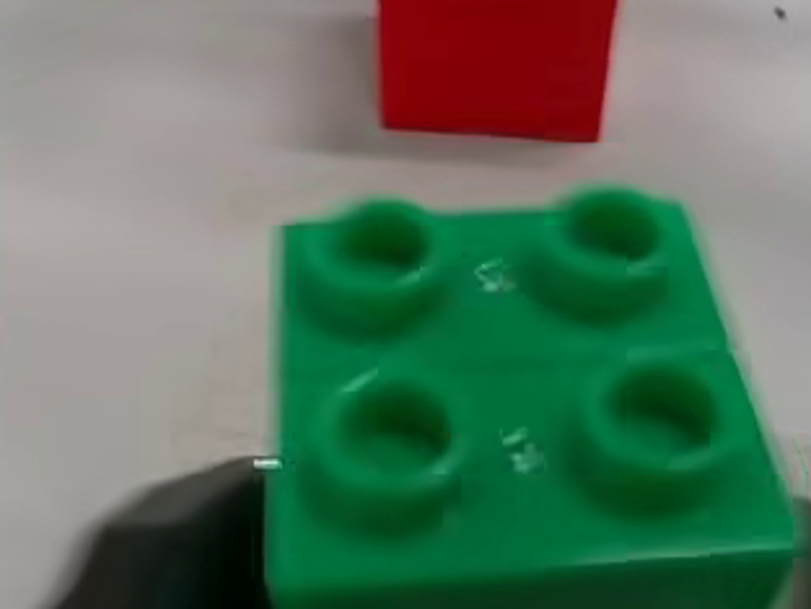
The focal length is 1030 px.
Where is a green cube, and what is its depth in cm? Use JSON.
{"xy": [532, 524], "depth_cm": 6.6}
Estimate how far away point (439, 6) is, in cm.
12.6
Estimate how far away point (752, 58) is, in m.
0.153
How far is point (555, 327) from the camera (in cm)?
7.6
